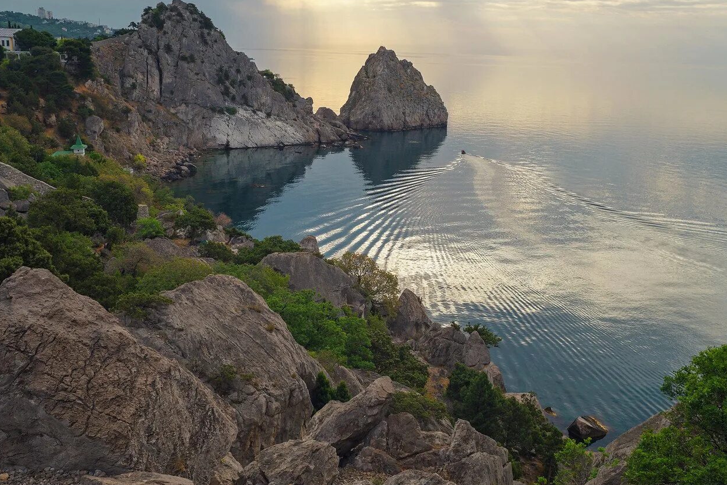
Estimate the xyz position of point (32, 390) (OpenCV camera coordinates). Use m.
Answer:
(-6.73, 3.00, 12.27)

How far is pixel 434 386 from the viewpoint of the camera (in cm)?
4244

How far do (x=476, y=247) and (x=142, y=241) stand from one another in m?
37.4

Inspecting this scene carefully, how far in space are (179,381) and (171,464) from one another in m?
2.04

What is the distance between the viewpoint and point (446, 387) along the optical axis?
39.8 m

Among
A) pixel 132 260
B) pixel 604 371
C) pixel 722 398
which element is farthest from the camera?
pixel 604 371

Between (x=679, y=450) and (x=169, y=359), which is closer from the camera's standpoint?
(x=169, y=359)

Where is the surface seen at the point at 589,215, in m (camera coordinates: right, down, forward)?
(30.21, -3.64, 79.29)

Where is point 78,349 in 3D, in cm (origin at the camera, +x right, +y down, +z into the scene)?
(-620, 234, 1311)

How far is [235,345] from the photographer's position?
19.3m

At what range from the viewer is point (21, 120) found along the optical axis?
7875 cm

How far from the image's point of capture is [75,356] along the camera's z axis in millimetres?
12978

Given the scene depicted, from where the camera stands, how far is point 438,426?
72.2ft

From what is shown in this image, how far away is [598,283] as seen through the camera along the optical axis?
59.4 metres

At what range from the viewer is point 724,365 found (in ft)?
59.7

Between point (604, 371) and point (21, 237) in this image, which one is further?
point (604, 371)

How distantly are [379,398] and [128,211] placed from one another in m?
42.4

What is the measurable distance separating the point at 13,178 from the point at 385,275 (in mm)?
29990

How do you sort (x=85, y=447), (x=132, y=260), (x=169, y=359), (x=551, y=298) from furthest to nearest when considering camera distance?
1. (x=551, y=298)
2. (x=132, y=260)
3. (x=169, y=359)
4. (x=85, y=447)

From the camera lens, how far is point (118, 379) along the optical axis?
1321cm

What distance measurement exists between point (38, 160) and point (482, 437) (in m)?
60.8

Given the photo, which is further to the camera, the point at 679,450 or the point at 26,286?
the point at 679,450

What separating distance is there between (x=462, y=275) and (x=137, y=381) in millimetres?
51764
